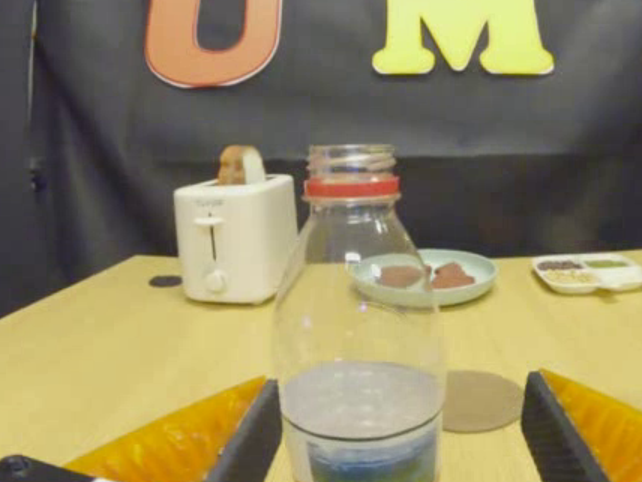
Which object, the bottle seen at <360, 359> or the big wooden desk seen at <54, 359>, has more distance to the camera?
big wooden desk

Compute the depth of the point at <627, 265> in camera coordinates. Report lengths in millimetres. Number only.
636

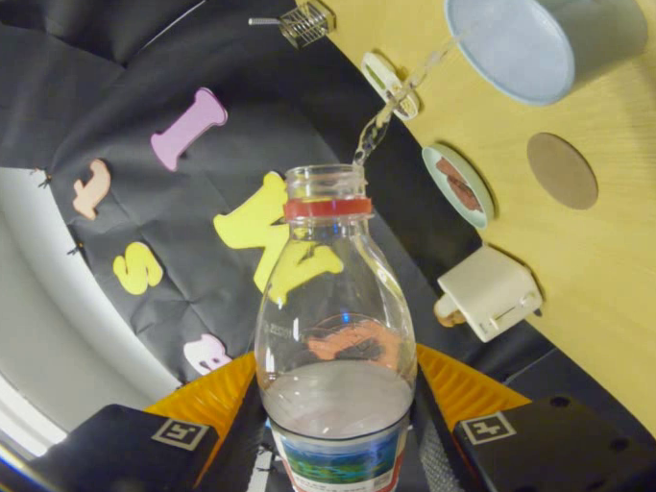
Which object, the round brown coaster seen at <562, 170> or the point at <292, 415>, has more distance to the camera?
round brown coaster seen at <562, 170>

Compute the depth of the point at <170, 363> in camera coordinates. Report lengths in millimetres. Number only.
1212

